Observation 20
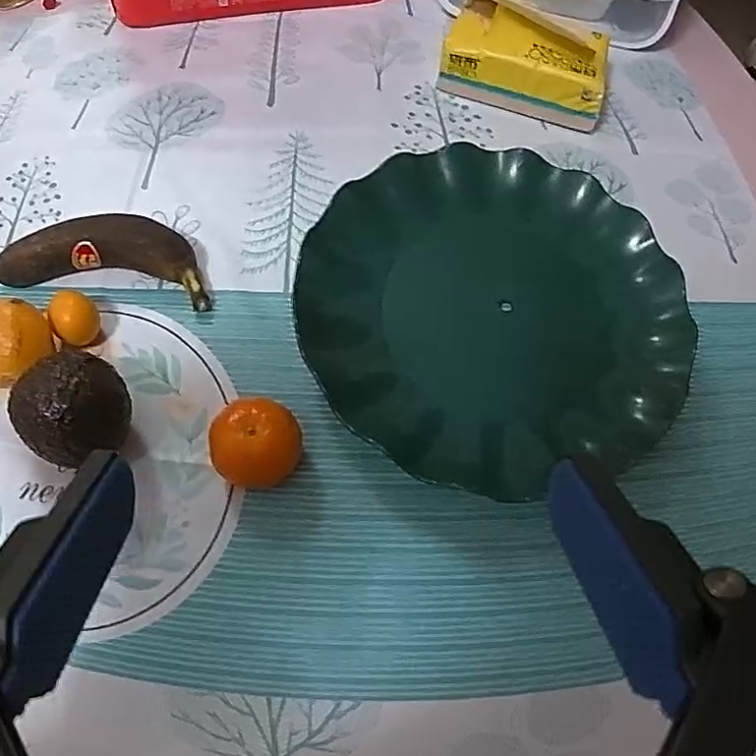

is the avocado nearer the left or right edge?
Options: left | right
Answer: left
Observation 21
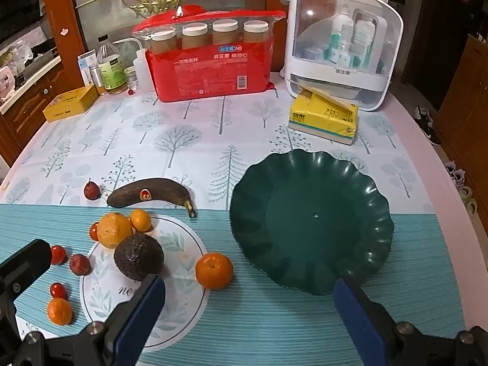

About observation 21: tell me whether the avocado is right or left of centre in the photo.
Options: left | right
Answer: left
